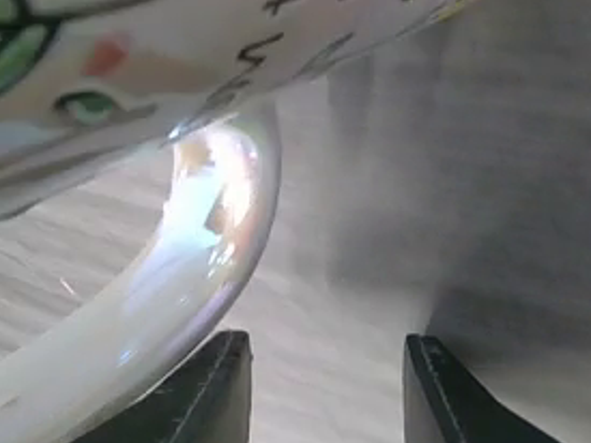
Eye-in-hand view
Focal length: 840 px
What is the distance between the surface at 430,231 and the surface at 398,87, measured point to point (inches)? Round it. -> 1 inch
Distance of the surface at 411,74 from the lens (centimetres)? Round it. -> The surface at 411,74 sits about 13 centimetres away.
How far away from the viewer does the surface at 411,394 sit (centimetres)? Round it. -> 13 centimetres or so.
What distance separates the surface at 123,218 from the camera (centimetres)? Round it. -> That's 19 centimetres.
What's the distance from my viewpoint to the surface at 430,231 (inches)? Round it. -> That's 5 inches.
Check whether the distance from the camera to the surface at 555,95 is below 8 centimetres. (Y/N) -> N.
